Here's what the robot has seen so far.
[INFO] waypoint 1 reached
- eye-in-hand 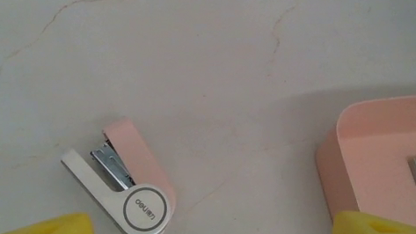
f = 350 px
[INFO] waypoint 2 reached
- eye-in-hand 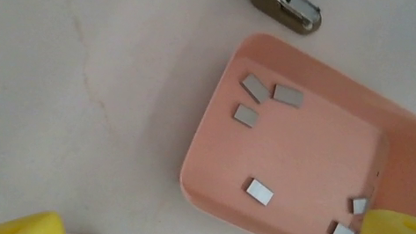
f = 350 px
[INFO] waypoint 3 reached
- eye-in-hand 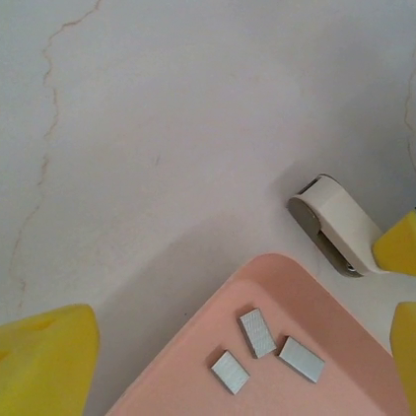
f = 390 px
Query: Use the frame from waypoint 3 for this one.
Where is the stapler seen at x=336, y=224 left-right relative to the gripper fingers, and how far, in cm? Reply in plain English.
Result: That's 5.4 centimetres right.
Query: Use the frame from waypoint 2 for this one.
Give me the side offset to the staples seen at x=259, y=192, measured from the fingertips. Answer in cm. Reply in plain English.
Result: 3.8 centimetres right, approximately.
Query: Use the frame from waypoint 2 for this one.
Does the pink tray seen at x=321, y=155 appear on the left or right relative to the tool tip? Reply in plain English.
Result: From what I can see, right.
